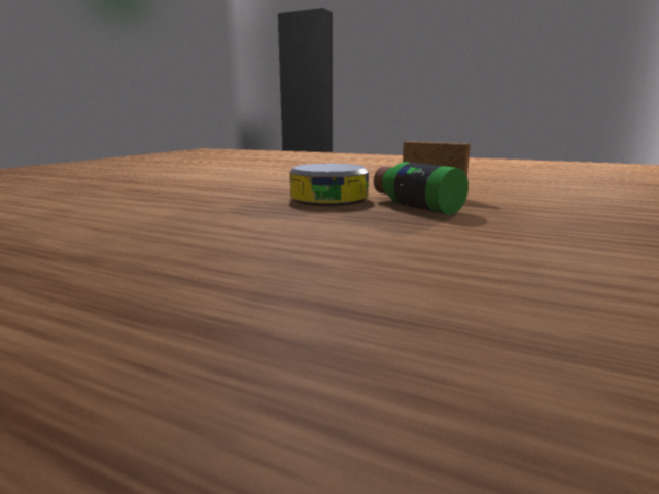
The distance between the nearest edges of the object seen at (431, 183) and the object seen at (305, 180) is 0.006 m.
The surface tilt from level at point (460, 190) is 90 deg.
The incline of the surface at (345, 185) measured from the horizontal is 90 deg.
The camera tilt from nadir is 73 deg.
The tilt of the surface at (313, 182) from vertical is 0 deg.
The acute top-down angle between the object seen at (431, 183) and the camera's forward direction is 36 deg.
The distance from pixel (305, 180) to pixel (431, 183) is 0.126 m.
